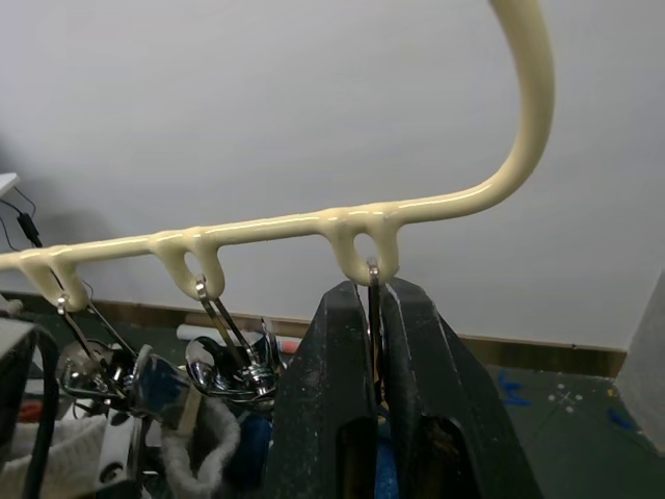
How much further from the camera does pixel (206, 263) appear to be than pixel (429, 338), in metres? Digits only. 0.031
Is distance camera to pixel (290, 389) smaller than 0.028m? No.
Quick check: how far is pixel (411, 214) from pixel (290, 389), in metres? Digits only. 0.046
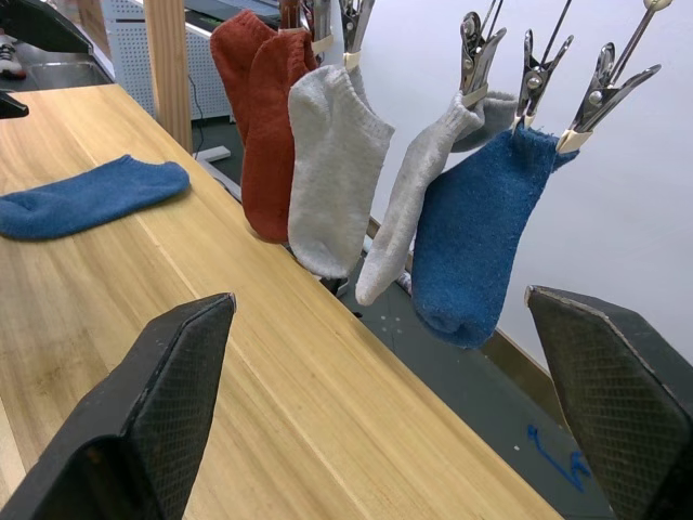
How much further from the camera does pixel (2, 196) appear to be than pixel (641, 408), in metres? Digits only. 0.336
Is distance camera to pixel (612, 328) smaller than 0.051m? No.
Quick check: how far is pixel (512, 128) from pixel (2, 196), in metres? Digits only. 0.457
